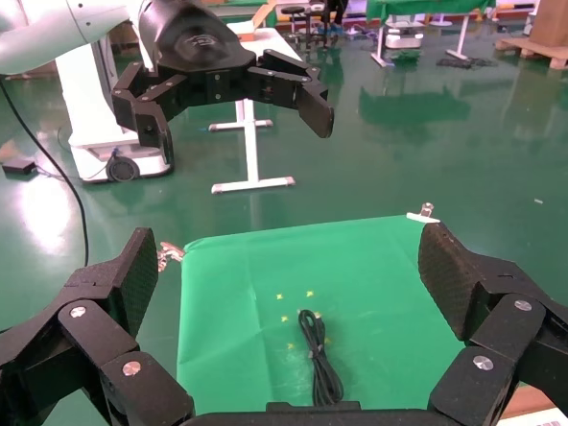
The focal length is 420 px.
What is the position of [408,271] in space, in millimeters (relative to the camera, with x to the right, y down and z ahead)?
(250, 118, 863)

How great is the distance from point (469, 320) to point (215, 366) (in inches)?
24.05

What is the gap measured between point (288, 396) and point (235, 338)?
0.459ft

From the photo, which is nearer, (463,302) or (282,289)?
(463,302)

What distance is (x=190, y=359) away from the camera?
0.68 metres

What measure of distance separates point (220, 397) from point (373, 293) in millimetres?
349

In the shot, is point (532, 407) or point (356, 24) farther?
point (356, 24)

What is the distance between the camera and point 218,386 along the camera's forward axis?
638 millimetres

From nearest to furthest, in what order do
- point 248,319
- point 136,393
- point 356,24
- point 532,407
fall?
point 136,393, point 532,407, point 248,319, point 356,24

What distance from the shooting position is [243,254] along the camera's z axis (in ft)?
2.96

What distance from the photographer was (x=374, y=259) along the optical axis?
89.4cm

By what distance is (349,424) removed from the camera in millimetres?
68

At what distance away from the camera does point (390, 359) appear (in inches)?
26.91

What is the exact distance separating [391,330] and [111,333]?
702 millimetres

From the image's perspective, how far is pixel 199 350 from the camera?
692 millimetres

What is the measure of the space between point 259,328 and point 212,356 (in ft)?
0.32

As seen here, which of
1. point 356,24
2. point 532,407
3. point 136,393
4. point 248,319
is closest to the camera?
point 136,393

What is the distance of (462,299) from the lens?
0.12m

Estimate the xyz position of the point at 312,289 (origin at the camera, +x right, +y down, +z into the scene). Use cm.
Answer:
(5.4, 14.8, 81.8)

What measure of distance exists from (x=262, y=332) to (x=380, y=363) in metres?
0.20

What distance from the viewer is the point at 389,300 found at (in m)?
0.79

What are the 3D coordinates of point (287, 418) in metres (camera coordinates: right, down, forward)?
(0.000, 0.034, 0.068)

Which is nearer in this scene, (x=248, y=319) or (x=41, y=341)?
(x=41, y=341)
